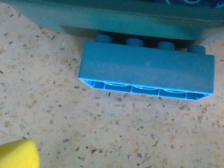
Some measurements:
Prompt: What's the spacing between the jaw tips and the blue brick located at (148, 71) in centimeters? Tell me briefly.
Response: Something like 3.5cm.

